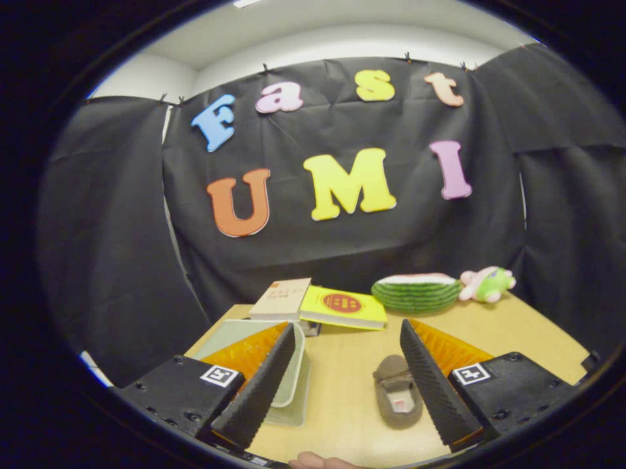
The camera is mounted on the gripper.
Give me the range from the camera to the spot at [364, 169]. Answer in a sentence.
Measured from the camera, the spot at [364, 169] is 86.0 cm away.
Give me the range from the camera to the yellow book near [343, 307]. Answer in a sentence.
Measured from the camera, the yellow book near [343, 307] is 60.7 cm away.
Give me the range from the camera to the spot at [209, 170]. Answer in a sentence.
Measured from the camera, the spot at [209, 170] is 98.7 cm away.
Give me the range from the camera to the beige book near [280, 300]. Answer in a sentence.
Measured from the camera, the beige book near [280, 300] is 66.5 cm away.
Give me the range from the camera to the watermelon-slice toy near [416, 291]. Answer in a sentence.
Measured from the camera, the watermelon-slice toy near [416, 291] is 55.6 cm away.
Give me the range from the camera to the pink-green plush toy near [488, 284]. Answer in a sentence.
Measured from the camera, the pink-green plush toy near [488, 284] is 47.7 cm away.
